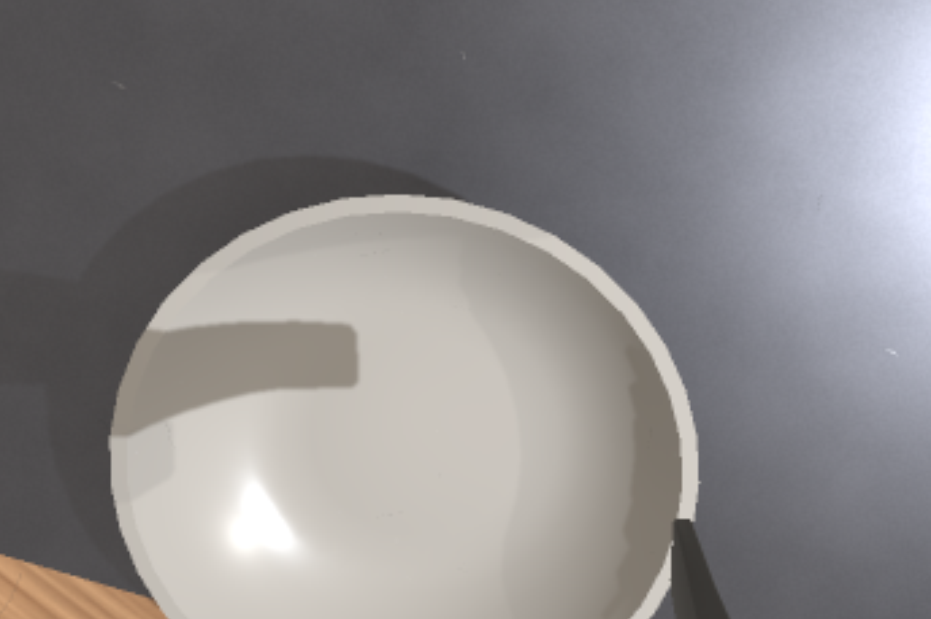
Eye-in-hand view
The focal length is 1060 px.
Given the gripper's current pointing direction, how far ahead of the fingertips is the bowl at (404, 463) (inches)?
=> 2.7 in
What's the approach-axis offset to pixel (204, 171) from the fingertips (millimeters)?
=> 72 mm
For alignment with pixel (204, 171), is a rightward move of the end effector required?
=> no
